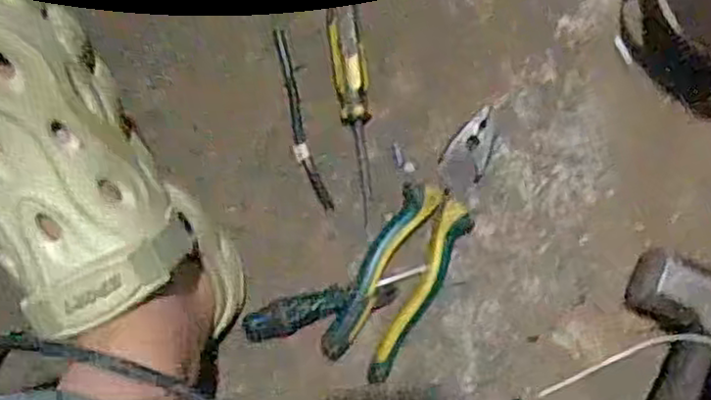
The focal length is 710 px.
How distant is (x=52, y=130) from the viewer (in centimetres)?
33.2

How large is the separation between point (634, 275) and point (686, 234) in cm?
5.1

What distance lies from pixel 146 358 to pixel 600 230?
1.016 ft

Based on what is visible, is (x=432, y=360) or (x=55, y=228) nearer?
(x=55, y=228)

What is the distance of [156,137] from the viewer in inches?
19.10

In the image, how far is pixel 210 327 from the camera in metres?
0.434

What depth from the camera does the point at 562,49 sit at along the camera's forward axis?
491 millimetres

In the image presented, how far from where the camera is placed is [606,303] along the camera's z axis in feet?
1.569

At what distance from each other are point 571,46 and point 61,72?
0.332 meters

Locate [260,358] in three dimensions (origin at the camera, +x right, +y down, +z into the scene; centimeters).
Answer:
(-6.6, 10.9, 48.6)

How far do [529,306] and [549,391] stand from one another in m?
0.059

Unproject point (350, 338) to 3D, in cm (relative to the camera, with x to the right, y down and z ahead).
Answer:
(-0.4, 9.3, 47.4)

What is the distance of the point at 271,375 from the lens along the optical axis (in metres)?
0.485

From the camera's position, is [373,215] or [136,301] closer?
[136,301]

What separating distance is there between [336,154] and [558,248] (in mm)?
166

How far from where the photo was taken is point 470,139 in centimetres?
47.8

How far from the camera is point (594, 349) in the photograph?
1.568ft

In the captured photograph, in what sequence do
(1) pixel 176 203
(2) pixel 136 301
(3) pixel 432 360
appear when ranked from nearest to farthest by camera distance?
(2) pixel 136 301
(1) pixel 176 203
(3) pixel 432 360

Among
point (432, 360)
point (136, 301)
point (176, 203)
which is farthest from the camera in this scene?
point (432, 360)

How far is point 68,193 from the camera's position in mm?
338

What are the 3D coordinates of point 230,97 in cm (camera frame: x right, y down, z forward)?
(-8.7, -7.2, 49.5)

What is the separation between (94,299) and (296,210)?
0.582 feet

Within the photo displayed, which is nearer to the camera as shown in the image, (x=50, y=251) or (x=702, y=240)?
(x=50, y=251)
